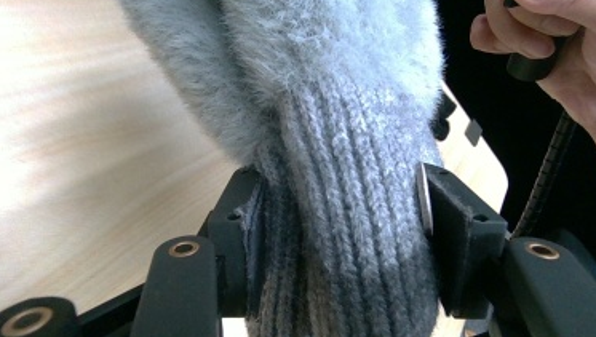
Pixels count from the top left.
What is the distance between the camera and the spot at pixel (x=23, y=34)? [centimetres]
17.8 cm
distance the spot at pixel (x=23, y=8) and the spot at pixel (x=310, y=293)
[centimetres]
21.0 cm
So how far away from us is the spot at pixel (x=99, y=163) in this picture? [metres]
0.175 m
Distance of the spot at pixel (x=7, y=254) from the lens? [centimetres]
14.3 cm
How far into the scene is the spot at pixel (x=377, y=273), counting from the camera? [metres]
0.073 m
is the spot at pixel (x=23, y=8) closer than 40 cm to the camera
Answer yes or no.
Yes
